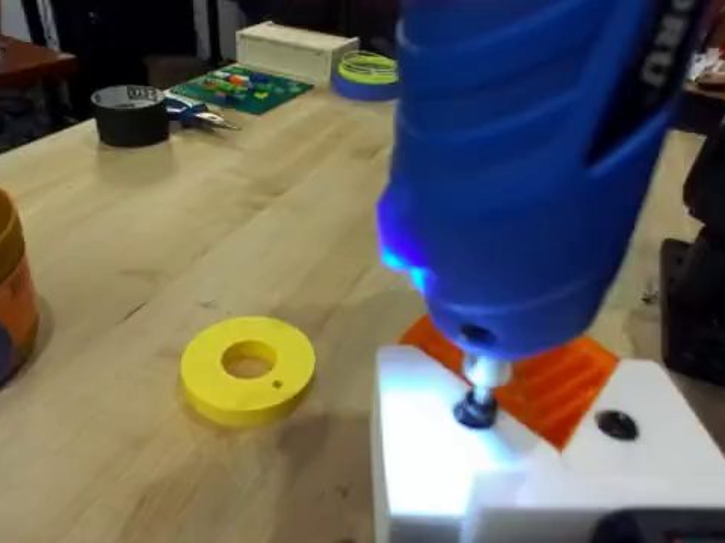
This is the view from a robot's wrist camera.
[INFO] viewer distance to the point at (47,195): 55.2cm.
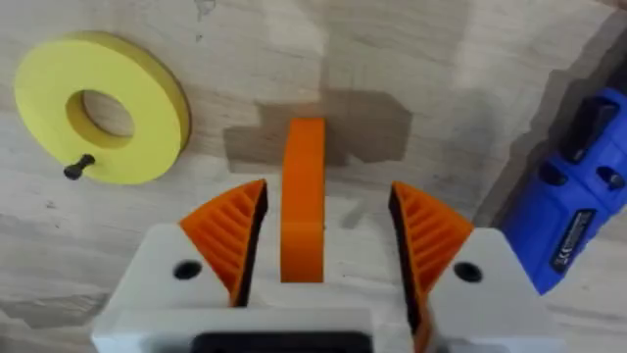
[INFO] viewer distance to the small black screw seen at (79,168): 20.7cm.
